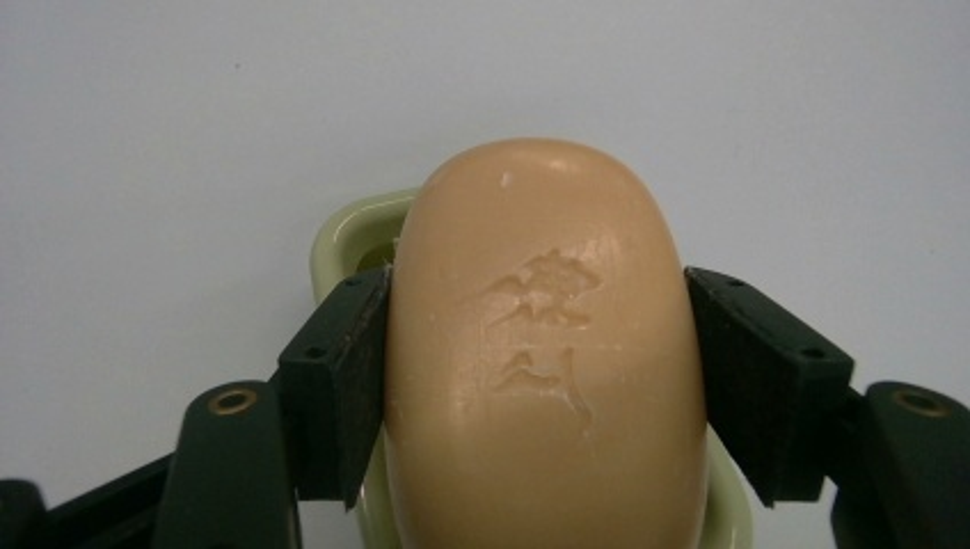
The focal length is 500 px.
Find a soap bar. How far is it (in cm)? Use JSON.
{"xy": [543, 390], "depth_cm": 7.5}
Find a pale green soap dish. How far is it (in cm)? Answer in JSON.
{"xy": [362, 229], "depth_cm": 14.0}
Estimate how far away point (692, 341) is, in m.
0.088
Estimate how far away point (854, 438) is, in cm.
6.5
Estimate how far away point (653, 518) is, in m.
0.074
